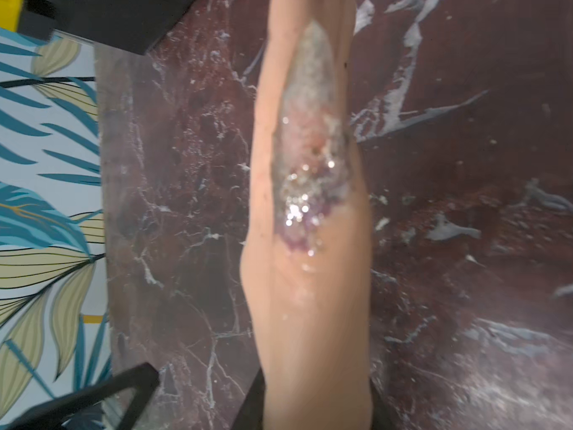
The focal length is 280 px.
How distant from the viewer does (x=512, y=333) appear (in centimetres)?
12.8

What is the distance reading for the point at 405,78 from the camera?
16.0cm

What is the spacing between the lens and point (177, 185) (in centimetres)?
37.0

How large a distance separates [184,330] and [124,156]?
0.30 metres

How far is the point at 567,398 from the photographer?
0.12m

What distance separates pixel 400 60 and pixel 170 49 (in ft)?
1.04

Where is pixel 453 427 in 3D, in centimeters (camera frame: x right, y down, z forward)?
(9.2, 10.9, 14.9)

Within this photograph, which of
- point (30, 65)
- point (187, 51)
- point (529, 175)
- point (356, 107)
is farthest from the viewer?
point (30, 65)

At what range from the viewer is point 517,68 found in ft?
0.40

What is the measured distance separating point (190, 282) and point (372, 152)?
0.27 meters

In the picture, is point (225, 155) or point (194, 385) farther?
point (194, 385)

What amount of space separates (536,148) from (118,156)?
0.59m

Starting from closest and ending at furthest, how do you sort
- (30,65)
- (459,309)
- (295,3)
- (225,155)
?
(295,3) → (459,309) → (225,155) → (30,65)

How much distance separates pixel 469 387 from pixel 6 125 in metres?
0.79

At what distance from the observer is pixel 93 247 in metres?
0.66

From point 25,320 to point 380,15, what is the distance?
0.74 m

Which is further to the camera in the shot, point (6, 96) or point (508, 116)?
point (6, 96)

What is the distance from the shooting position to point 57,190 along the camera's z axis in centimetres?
61.9

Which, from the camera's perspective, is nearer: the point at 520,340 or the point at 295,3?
the point at 295,3

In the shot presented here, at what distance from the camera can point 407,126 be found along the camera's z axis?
0.16m

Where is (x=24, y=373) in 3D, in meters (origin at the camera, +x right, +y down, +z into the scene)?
(-0.485, 0.275, 0.574)

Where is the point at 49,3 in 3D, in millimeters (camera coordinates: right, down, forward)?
(-233, -196, 300)

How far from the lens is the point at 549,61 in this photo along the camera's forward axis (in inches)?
4.49
